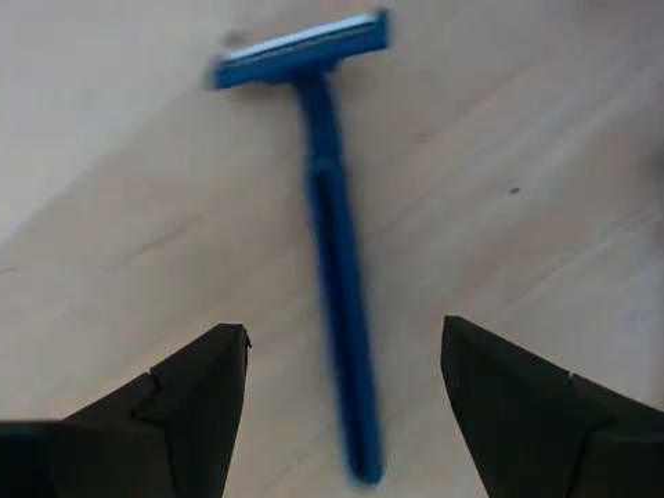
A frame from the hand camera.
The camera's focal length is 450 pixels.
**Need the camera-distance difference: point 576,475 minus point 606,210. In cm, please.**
Roughly -5.5 centimeters.

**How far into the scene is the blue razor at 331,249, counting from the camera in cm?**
Roughly 11.5 centimeters.

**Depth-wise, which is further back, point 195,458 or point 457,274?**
Point 457,274.

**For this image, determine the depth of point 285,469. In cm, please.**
Roughly 12.8 centimeters.

